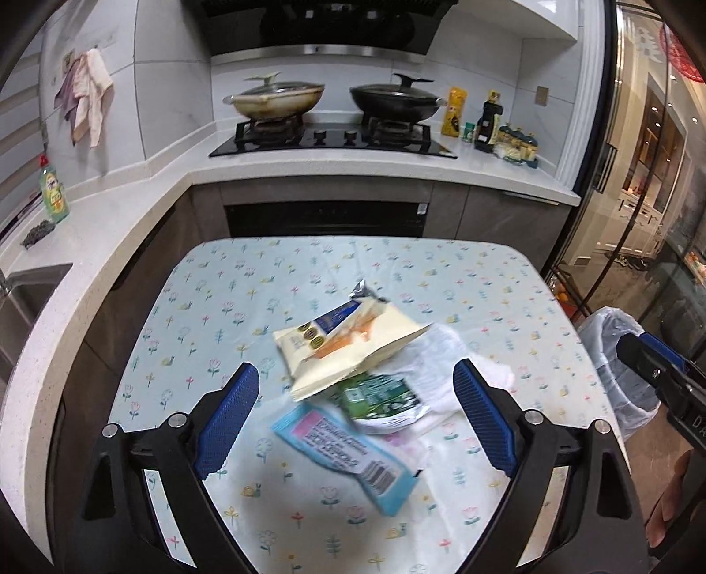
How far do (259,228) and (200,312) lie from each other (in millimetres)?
459

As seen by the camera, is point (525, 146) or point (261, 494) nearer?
point (261, 494)

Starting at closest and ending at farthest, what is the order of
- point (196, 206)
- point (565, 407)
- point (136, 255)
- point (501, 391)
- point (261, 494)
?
point (501, 391), point (261, 494), point (565, 407), point (136, 255), point (196, 206)

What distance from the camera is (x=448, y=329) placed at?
0.24m

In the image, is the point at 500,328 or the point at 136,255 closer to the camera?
the point at 500,328

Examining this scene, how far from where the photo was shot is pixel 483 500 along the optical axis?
7.07 inches

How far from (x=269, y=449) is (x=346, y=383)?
0.360ft

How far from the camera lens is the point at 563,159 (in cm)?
75.0

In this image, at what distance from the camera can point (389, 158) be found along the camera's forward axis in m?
0.66

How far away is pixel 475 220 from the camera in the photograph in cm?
79.6

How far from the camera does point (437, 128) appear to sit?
1.07 metres

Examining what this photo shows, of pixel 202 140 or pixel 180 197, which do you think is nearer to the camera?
pixel 180 197

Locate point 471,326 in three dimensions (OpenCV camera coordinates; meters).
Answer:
(0.161, 0.054, 0.345)

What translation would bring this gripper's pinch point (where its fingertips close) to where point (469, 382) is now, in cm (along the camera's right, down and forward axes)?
(4.5, 0.3, -3.6)

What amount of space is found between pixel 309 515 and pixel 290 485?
34mm

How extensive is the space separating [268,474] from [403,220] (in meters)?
0.73

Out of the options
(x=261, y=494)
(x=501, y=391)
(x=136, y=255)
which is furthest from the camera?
(x=136, y=255)

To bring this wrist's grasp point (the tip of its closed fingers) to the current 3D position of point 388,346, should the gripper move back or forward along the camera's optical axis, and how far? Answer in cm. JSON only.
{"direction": "forward", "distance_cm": 5.7}

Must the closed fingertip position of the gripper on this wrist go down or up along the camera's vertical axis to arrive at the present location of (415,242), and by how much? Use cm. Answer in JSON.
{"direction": "up", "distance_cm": 11.6}

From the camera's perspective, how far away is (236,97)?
1.557ft

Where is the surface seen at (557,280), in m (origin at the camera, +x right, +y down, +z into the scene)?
(0.900, -0.029, 0.955)

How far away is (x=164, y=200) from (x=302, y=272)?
1.266ft

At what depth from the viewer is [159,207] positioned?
0.46 metres

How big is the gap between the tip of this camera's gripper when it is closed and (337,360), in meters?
0.06

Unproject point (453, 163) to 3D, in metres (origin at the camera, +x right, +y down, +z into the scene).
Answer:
(0.291, -0.358, 0.697)

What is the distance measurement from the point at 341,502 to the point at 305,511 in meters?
0.03

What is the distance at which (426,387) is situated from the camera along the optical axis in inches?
8.04
